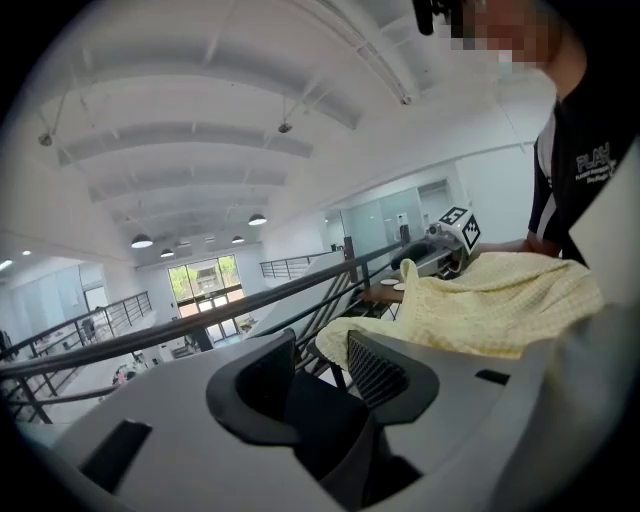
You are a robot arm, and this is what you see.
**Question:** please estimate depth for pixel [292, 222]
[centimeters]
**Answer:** Roughly 559.9 centimeters.

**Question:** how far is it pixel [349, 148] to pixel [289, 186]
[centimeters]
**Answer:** My estimate is 268.4 centimeters.

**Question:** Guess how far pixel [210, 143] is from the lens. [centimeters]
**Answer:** Depth: 233.9 centimeters.

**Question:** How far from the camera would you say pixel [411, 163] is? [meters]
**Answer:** Close to 2.249 meters.

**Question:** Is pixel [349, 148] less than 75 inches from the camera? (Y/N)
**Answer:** N

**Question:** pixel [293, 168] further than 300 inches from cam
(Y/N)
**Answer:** N

